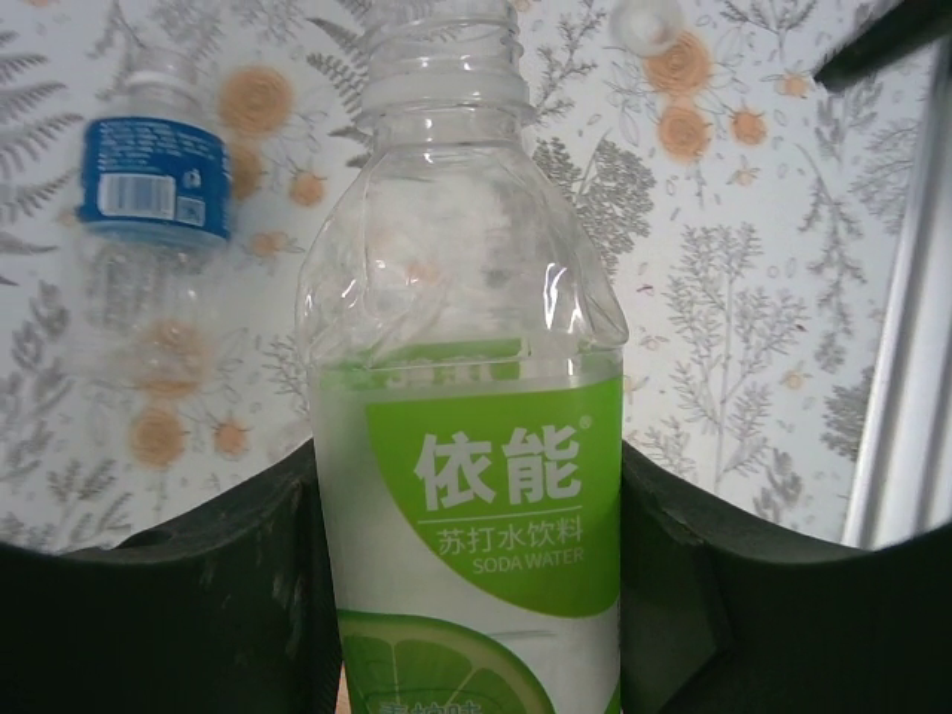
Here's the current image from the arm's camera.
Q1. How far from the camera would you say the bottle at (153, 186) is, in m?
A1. It's 0.252 meters away.

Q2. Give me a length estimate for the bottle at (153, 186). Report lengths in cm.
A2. I make the bottle at (153, 186) about 16.8 centimeters.

